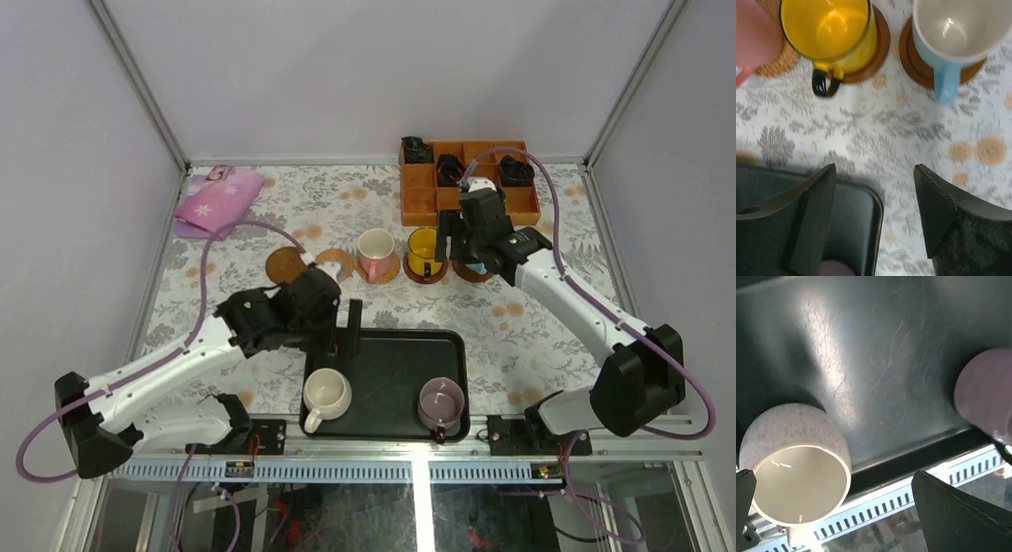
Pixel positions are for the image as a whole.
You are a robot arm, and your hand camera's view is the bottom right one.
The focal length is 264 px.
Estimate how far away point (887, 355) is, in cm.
26.0
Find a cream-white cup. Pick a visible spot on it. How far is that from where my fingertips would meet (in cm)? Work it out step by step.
Where the fingertips would meet: pixel (832, 475), depth ~ 14.9 cm
Cream-white cup: pixel (798, 469), depth ~ 26.7 cm
Forward = object depth - fingertip depth = 26.7 - 14.9 = 11.8 cm
Right of the fingertips ~ -3.8 cm
Down from the fingertips ~ 0.9 cm
Total distance = sqrt(forward**2 + right**2 + down**2) = sqrt(11.8**2 + (-3.8)**2 + 0.9**2) = 12.4 cm
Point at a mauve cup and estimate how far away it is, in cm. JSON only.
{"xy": [1000, 398], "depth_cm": 22.8}
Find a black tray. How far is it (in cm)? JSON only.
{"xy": [891, 357], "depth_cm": 26.2}
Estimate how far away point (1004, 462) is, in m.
0.366
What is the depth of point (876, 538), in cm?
37.4
